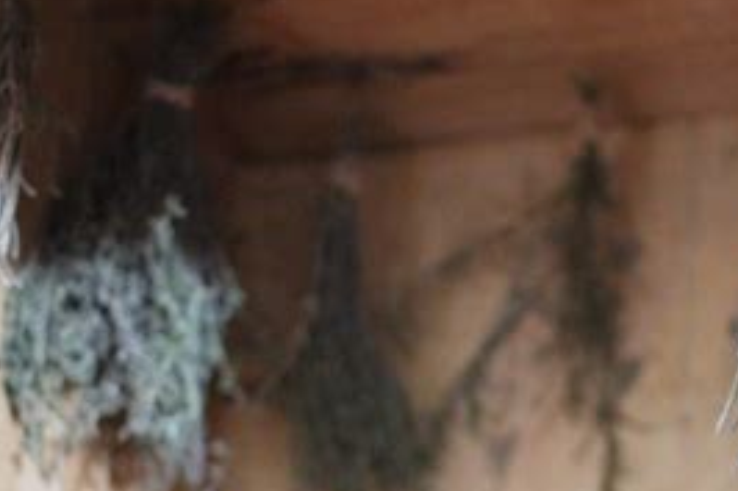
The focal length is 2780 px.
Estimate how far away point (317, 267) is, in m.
1.622
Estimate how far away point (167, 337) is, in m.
1.519
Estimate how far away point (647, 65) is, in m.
1.573
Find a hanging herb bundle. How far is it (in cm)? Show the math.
Location: (134, 292)
Edge pixels: (140, 486), (178, 4)
Size in the image = √((178 − 140)² + (486 − 4)²) = 483 px
Physical size ≈ 26.4 cm
Depth = focal length × physical size / size in the image = 2780 × 26.4 / 483 = 152.0 cm
